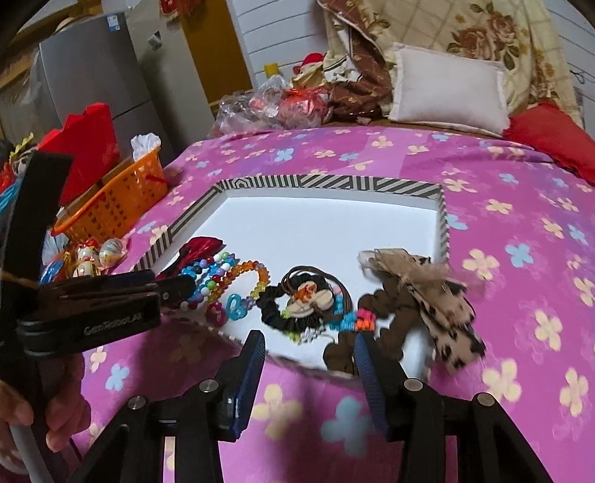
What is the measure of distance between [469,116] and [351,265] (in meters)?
0.705

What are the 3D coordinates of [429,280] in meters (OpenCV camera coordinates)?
(0.074, 0.020, 0.126)

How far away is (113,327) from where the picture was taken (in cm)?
9.3

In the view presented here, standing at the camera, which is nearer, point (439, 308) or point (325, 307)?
point (439, 308)

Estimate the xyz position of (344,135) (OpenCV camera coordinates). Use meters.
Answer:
(0.109, -0.259, 0.561)

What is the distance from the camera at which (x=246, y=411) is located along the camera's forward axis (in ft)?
0.227

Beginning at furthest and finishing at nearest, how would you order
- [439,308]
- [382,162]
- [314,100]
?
[314,100]
[382,162]
[439,308]

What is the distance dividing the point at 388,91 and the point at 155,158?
28.70 inches

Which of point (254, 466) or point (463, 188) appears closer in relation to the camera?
point (254, 466)

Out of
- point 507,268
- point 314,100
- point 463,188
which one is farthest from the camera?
point 314,100

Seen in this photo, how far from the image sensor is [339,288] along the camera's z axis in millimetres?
214

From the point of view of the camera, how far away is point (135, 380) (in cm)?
18.5

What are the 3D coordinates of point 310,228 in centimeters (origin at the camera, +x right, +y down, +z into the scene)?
(1.5, -1.5, 29.2)

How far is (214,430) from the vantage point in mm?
56

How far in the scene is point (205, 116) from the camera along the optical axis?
52.58 inches

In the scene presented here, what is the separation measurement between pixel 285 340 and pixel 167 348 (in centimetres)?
12.5

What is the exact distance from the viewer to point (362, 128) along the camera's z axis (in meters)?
0.580

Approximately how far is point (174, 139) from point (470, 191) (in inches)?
71.16

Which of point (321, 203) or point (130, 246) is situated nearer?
point (321, 203)

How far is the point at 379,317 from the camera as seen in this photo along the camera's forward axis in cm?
16.9

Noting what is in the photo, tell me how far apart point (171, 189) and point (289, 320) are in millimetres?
536

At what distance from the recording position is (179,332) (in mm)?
221

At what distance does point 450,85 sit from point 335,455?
92.9 centimetres
